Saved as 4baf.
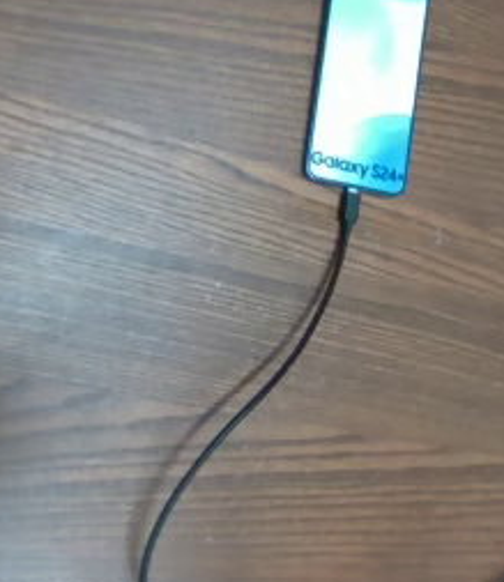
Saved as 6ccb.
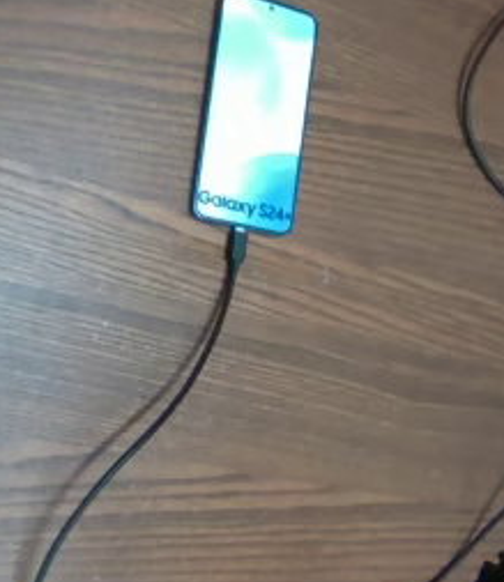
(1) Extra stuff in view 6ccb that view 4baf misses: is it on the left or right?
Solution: Right.
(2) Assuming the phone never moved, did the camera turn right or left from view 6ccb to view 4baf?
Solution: Left.
